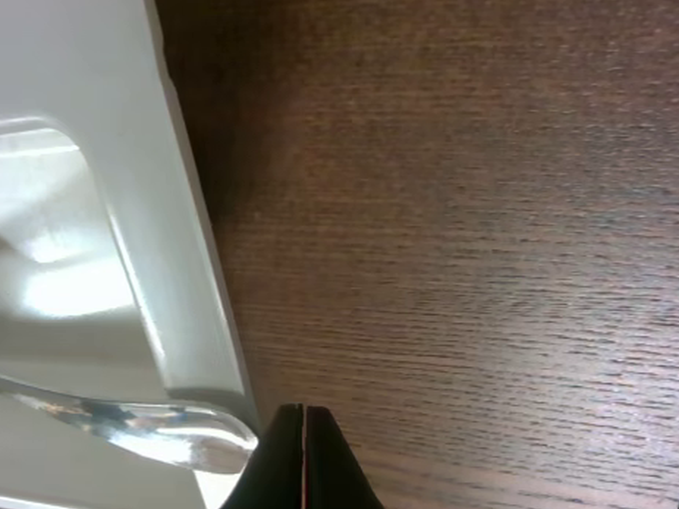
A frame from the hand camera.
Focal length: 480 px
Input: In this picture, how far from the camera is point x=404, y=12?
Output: 10.0 centimetres.
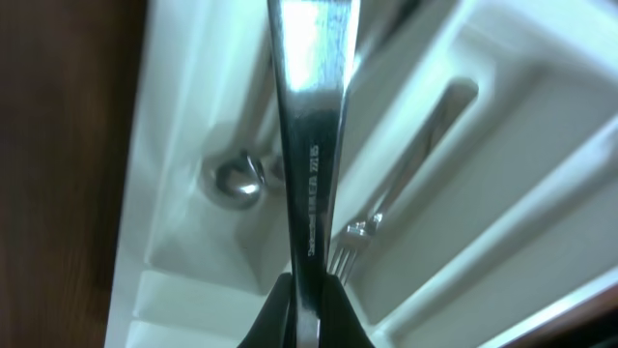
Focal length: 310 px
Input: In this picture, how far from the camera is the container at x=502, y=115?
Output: 20.5 centimetres.
